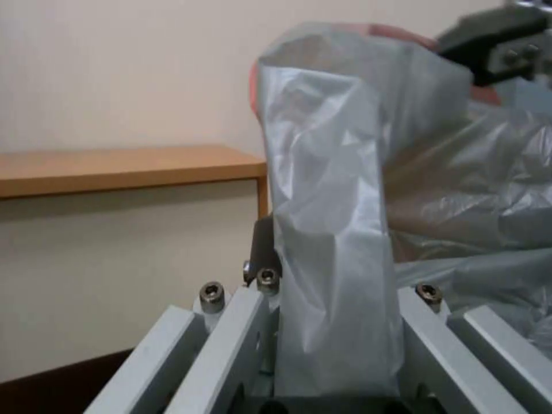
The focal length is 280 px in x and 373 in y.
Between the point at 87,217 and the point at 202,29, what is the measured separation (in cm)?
42.5

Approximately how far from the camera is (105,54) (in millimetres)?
549

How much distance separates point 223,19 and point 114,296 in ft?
1.595

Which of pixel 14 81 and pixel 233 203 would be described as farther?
pixel 14 81

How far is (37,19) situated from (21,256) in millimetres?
407

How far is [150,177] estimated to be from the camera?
0.947 feet

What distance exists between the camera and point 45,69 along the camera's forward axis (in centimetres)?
52.0

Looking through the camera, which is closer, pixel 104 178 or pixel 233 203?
pixel 104 178

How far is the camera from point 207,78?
0.619 m

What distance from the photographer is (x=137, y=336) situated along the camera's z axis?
13.13 inches

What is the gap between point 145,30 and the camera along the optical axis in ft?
1.854

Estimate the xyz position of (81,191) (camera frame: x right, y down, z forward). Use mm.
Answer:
(-198, -11, 285)

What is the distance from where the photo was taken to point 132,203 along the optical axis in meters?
0.307

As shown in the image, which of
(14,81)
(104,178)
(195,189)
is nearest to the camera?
(104,178)

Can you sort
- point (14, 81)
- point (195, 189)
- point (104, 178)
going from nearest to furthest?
point (104, 178) < point (195, 189) < point (14, 81)

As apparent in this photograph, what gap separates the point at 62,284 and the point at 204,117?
1.309 feet

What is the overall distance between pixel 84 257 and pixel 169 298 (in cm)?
9.7

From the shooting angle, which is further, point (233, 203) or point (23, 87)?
point (23, 87)

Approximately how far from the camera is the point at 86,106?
1.807ft

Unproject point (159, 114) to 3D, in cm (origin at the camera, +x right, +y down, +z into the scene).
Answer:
(-24.9, -14.7, 59.7)

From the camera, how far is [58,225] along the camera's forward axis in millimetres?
288

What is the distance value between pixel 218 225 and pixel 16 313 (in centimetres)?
21.6

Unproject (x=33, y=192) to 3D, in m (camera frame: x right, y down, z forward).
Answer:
(-0.228, -0.010, 0.262)
